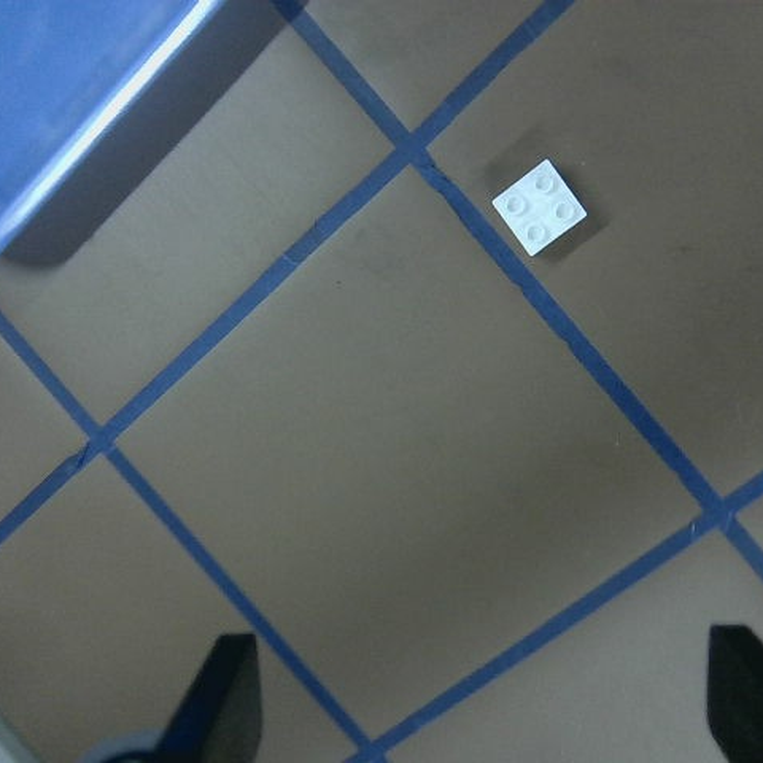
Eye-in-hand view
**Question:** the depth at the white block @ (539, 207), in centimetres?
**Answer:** Around 33.9 centimetres

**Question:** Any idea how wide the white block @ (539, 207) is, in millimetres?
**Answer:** Around 31 millimetres

